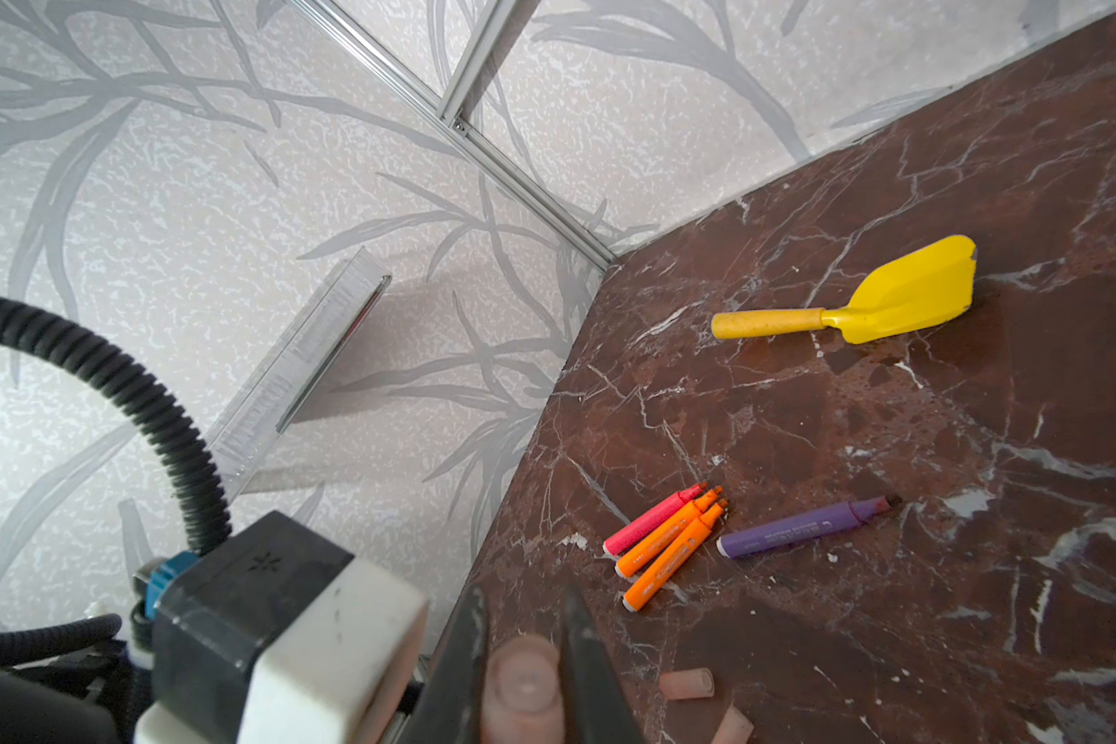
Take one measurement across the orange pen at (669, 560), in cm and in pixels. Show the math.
True size ≈ 12.1 cm
Endpoints: (625, 608), (725, 502)
Size in the image = sqrt((725 - 625)^2 + (608 - 502)^2) = 146 px
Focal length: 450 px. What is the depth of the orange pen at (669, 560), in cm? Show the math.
Distance = focal length * true size / size in the image = 450 * 12.1 / 146 = 37.3 cm
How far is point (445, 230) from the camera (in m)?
0.79
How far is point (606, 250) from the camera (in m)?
0.89
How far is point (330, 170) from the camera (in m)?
0.72
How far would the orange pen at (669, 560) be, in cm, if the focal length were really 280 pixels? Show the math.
Distance = focal length * true size / size in the image = 280 * 12.1 / 146 = 23.2 cm
